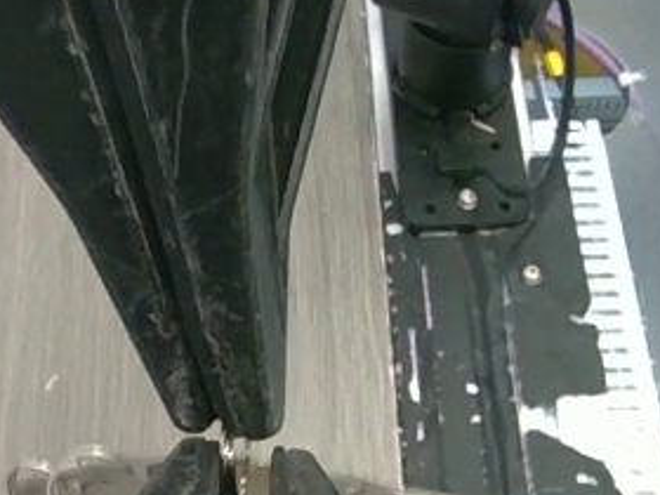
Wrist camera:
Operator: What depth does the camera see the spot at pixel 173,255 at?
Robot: 11.3 centimetres
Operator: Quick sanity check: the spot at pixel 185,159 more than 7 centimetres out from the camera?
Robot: yes
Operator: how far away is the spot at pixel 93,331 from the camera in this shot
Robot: 53.1 centimetres
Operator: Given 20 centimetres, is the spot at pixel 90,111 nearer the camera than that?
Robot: yes
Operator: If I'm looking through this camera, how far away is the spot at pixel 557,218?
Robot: 57.0 centimetres
